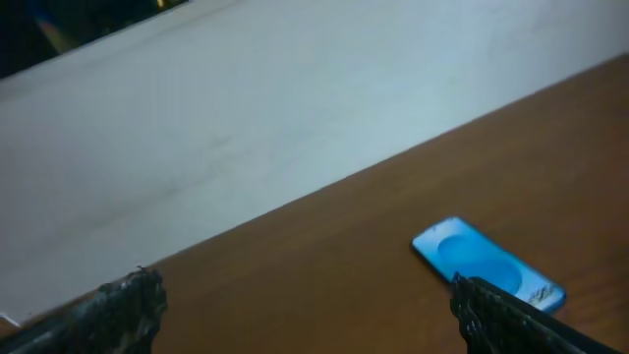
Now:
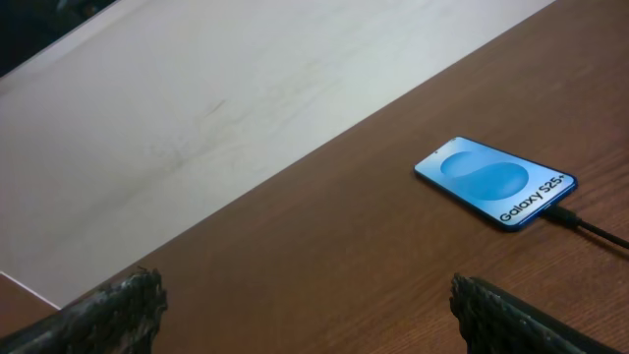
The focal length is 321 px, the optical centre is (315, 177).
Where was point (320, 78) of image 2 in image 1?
[326, 126]
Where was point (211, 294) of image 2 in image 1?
[193, 342]
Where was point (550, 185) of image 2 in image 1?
[542, 294]
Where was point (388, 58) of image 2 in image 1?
[393, 117]
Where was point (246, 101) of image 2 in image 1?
[250, 139]
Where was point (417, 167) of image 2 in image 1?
[414, 241]
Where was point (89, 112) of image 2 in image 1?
[86, 127]
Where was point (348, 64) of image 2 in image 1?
[355, 117]
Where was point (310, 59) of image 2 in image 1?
[319, 107]
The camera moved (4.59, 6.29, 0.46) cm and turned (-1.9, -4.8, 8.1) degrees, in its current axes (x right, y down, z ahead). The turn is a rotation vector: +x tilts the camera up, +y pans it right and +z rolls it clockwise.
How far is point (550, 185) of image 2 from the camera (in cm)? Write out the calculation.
In image 1: (542, 294)
Lens distortion: small
Corrected for the turn = (542, 294) rotated by (1.9, 4.8, -8.1) degrees = (597, 253)
Shift in y = 253 - 185 = 68 px
Pixels from centre = 253 - 177 = 76 px
Depth = (focal length · move down - pixels from centre · move ahead) / shift = (321 · 6.29 - 76 · 0.46) / 68 = (2019.09 - 34.96) / 68 = 1984.13 / 68 = 29.2 cm
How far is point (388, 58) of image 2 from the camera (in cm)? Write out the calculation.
In image 1: (393, 117)
Lens distortion: small
Corrected for the turn = (393, 117) rotated by (1.9, 4.8, -8.1) degrees = (412, 92)
Shift in y = 92 - 58 = 34 px
Pixels from centre = 92 - 177 = -85 px
Depth = (focal length · move down - pixels from centre · move ahead) / shift = (321 · 6.29 - (-85) · 0.46) / 34 = (2019.09 - (-39.1)) / 34 = 2058.19 / 34 = 60.5 cm
